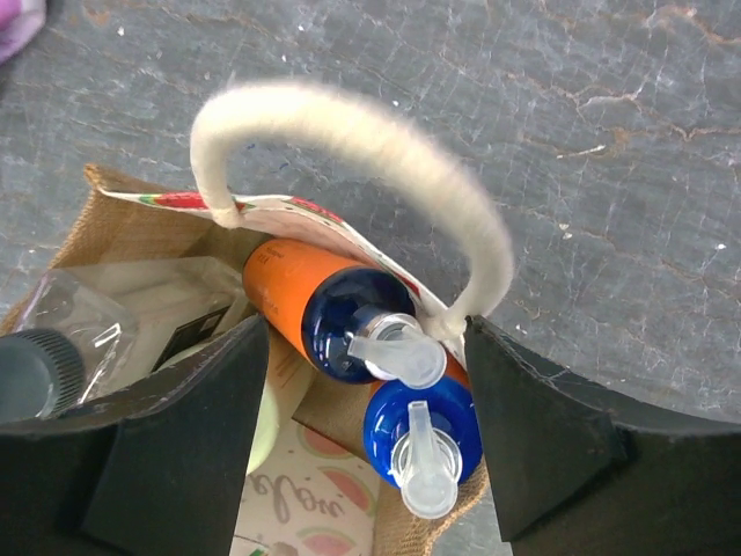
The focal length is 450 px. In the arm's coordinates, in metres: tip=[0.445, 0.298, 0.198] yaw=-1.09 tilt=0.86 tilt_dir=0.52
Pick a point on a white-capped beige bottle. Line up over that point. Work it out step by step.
White-capped beige bottle: pixel (290, 377)
Spot straight below the gripper: (368, 320)
Gap right in the image: about -0.047 m
Gap up in the image: about -0.040 m
Image right, in the arm's axes = (cos(yaw), sin(yaw)) = (cos(-1.09), sin(-1.09)) = (0.462, -0.887)
Image up, in the arm's axes = (-sin(yaw), cos(yaw)) = (0.887, 0.462)
Move = gap right * image right + gap up * image up = -0.047 * (0.462, -0.887) + (-0.040) * (0.887, 0.462) = (-0.057, 0.023) m
Target = tip + move = (0.445, 0.298) + (-0.057, 0.023) = (0.388, 0.321) m
Length of the move = sqrt((-0.057)^2 + 0.023^2) = 0.061 m
Lined up before moving (within 0.02 m)? 0.061 >= 0.02, so no
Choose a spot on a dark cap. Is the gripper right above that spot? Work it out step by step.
Dark cap: pixel (42, 367)
Spot straight below the gripper: (368, 320)
Gap right in the image: about -0.119 m
Gap up in the image: about -0.016 m
Image right, in the arm's axes = (cos(yaw), sin(yaw)) = (cos(-1.09), sin(-1.09)) = (0.462, -0.887)
Image up, in the arm's axes = (-sin(yaw), cos(yaw)) = (0.887, 0.462)
Move = gap right * image right + gap up * image up = -0.119 * (0.462, -0.887) + (-0.016) * (0.887, 0.462) = (-0.069, 0.098) m
Target = tip + move = (0.445, 0.298) + (-0.069, 0.098) = (0.376, 0.396) m
Length of the move = sqrt((-0.069)^2 + 0.098^2) = 0.120 m
Lined up (within 0.02 m)? 0.120 >= 0.02, so no
